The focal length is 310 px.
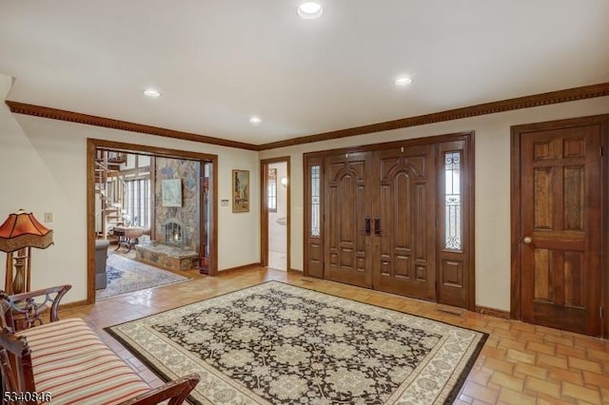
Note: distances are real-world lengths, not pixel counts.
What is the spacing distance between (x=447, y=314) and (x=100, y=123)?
5.08 metres

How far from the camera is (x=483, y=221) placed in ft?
12.3

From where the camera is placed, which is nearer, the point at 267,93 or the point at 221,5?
the point at 221,5

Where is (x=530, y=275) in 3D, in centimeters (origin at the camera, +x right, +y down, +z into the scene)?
(253, 82, 346)

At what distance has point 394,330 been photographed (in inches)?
127

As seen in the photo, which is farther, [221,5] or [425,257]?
[425,257]

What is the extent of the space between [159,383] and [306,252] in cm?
348

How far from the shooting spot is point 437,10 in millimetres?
1832

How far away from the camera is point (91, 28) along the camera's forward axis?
2018mm

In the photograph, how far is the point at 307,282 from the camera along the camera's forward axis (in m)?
5.15

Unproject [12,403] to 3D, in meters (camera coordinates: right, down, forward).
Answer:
(-1.18, 0.81, 1.25)

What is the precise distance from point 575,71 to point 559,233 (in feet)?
5.34

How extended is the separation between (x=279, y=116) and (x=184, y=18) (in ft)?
7.44

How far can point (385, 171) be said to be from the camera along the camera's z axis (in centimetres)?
456

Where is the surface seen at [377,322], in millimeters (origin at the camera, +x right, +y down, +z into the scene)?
(807, 1334, 3430)

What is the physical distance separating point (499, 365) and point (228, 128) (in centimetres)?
435

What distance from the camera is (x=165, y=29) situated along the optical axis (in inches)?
79.8

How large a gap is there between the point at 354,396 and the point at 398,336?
1117 mm

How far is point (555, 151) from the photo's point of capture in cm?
331

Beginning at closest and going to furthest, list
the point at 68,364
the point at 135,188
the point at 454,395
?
the point at 68,364
the point at 454,395
the point at 135,188

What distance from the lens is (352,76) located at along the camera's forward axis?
280cm

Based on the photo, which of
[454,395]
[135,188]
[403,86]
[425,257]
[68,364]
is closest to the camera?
[68,364]

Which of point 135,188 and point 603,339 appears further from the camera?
point 135,188
